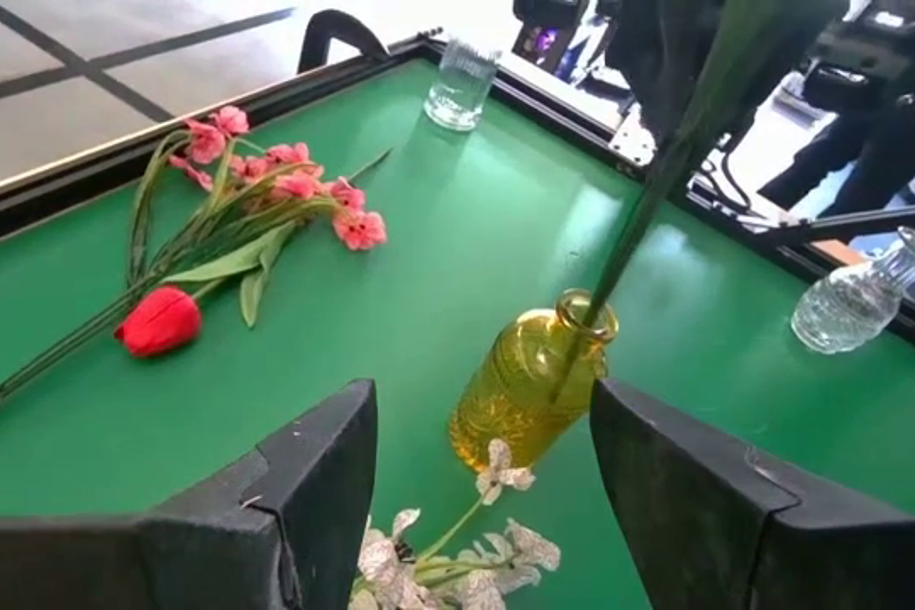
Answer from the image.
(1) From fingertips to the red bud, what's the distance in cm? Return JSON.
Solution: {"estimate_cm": 26.8}
